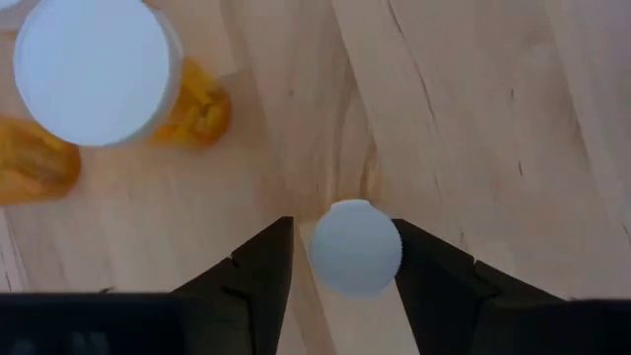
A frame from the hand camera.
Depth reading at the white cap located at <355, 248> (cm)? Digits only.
8.7
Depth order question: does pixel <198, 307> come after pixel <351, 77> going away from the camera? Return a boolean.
False
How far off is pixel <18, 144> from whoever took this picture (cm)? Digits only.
14.2
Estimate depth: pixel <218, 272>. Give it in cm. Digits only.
6.7
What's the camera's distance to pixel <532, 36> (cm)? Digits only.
15.1
